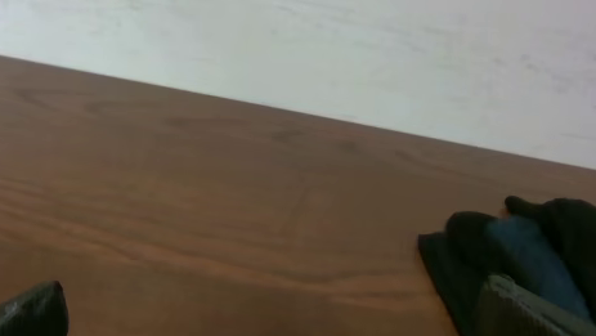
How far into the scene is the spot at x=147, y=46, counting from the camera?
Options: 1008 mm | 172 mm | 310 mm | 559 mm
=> 559 mm
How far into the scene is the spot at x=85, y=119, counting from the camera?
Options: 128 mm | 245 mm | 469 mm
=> 469 mm
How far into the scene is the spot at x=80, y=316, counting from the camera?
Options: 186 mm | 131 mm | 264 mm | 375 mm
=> 264 mm
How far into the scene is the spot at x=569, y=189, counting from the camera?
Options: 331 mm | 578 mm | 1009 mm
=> 578 mm
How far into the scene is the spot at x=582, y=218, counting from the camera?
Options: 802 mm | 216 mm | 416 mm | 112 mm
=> 416 mm
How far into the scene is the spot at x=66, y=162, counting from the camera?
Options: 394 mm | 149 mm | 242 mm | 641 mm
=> 394 mm
